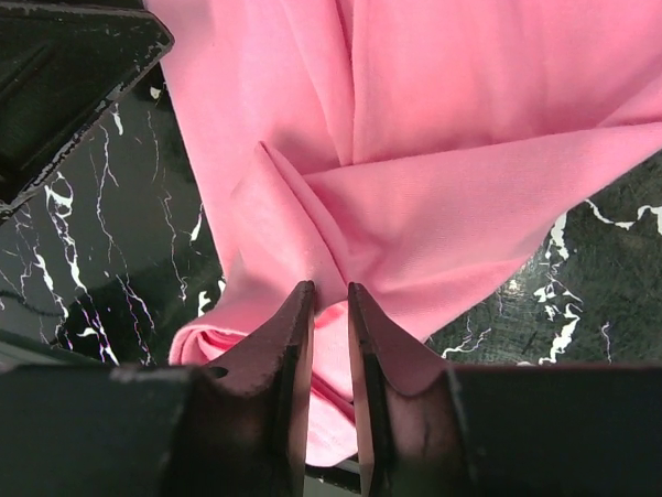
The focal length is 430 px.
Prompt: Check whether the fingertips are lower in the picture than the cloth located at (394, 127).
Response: yes

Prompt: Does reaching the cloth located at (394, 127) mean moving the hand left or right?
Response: right

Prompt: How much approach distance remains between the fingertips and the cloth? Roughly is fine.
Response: 56mm

